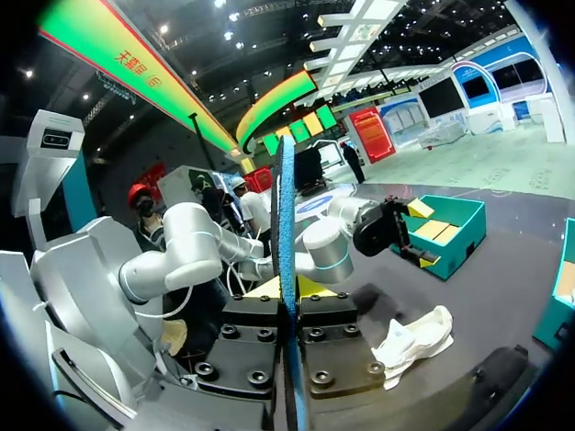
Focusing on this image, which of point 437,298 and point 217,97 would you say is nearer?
point 437,298

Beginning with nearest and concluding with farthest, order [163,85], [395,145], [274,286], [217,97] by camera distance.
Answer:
[274,286] → [163,85] → [217,97] → [395,145]

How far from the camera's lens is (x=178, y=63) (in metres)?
3.756

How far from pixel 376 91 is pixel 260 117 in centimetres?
584.3

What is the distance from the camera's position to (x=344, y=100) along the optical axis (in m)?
7.796

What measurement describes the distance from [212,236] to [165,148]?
771.0 cm

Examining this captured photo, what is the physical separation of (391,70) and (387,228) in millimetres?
9657

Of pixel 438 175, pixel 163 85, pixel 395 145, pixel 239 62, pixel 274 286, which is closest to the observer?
pixel 274 286

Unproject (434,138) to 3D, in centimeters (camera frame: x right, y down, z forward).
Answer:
(501.2, -256.7, 487.8)

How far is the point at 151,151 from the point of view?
5.845 m

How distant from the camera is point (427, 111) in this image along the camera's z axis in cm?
527.0

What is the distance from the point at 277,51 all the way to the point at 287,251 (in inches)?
282.42

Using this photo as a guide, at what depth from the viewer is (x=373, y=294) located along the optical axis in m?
0.614

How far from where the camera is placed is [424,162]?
424.2cm

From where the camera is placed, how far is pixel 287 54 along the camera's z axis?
5.054 m

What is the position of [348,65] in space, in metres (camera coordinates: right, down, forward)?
(2.489, -6.071, 5.930)

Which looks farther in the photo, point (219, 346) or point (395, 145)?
point (395, 145)

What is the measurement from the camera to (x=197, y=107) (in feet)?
17.994

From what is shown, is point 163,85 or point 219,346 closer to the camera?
point 219,346

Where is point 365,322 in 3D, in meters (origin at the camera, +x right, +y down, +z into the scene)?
(0.243, 0.340, 0.515)

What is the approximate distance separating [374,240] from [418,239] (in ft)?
1.153

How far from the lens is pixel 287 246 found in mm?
99

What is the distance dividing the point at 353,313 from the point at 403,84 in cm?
1078.1
